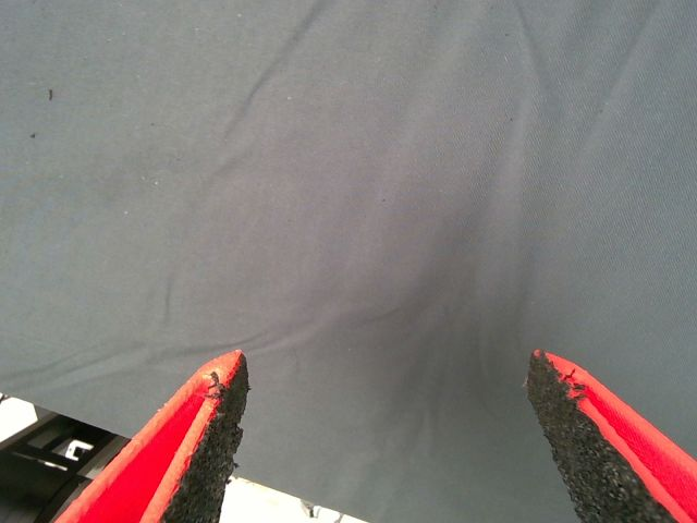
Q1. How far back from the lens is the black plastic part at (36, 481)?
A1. 19.3 in.

